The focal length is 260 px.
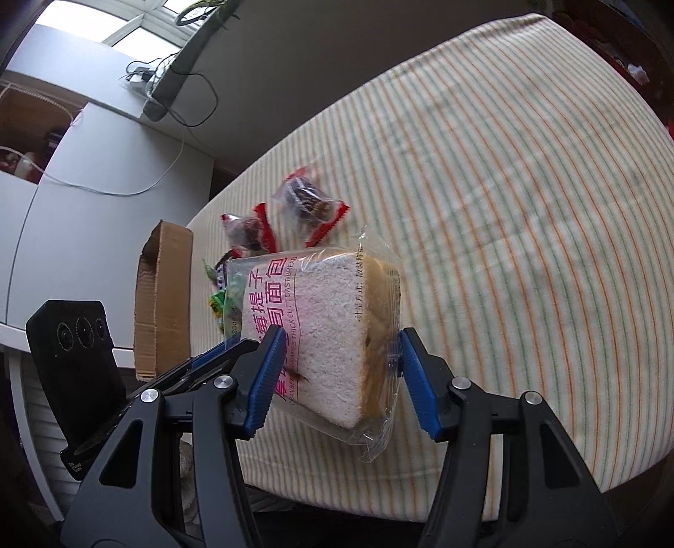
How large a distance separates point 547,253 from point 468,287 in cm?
5.2

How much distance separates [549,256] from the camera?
0.11 m

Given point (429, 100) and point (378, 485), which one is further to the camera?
point (429, 100)

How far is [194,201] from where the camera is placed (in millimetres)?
644

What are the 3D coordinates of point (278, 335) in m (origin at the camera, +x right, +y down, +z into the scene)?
(-0.024, 0.027, 0.101)

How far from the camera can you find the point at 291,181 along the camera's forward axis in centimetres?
20.8

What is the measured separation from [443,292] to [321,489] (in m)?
0.20

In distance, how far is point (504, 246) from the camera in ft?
0.41

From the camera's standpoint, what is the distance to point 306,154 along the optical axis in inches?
9.63

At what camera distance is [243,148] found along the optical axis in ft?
2.32

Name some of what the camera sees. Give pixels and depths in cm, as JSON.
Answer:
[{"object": "cardboard box", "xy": [162, 295], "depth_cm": 31.2}, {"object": "round table", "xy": [527, 211], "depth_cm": 11.9}]

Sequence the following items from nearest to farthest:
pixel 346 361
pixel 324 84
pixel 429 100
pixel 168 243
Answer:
pixel 346 361, pixel 429 100, pixel 168 243, pixel 324 84

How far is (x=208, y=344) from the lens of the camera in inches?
11.43

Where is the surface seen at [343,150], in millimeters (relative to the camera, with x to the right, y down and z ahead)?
(4, -105, 214)

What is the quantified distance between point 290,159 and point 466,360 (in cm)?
24.7

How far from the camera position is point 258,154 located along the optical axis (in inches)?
29.23

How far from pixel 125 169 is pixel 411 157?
693 millimetres

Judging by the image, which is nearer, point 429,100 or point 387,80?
point 429,100
